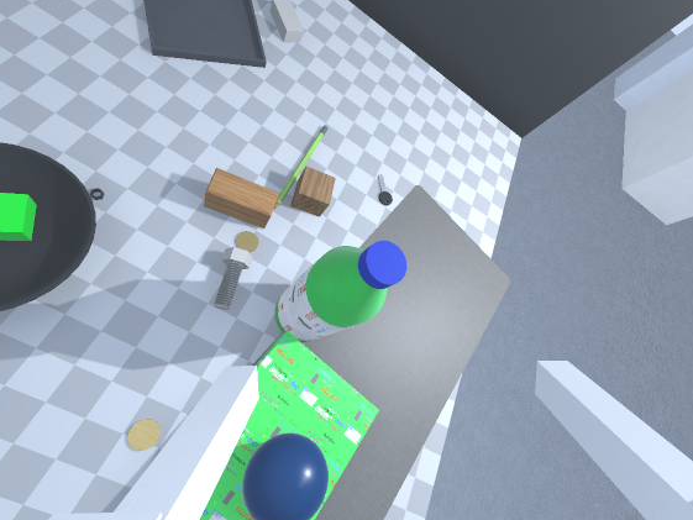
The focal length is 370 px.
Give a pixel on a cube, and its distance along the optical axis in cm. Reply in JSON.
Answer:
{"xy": [313, 192], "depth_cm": 41.5}

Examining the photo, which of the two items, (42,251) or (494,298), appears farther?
(494,298)

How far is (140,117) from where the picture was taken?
40.4 centimetres

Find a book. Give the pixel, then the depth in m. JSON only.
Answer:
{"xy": [284, 408], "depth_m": 0.346}

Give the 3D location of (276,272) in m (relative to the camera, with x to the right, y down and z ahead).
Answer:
(-0.077, 0.014, 0.411)

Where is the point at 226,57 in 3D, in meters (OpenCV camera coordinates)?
(-0.147, -0.249, 0.456)

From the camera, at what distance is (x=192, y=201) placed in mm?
399

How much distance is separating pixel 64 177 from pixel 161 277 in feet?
0.39

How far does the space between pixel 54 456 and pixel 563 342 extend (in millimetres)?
1776

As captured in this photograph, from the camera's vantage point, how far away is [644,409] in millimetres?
1669

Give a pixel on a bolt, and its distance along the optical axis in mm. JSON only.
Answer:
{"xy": [231, 274], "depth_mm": 373}

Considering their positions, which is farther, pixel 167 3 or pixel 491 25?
pixel 491 25

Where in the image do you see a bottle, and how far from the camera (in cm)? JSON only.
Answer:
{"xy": [340, 290], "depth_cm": 26.1}

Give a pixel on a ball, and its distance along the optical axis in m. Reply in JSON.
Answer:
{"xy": [285, 482], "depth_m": 0.270}

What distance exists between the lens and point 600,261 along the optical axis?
1878 mm

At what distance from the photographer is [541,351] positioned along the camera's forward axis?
152.9 centimetres

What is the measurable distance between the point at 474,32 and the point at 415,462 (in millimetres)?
622

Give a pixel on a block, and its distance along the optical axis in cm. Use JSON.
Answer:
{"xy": [240, 198], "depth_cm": 37.8}

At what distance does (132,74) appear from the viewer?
415 millimetres

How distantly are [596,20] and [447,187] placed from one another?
30.3cm

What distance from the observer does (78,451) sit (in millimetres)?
307

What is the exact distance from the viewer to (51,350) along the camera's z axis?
0.32 meters
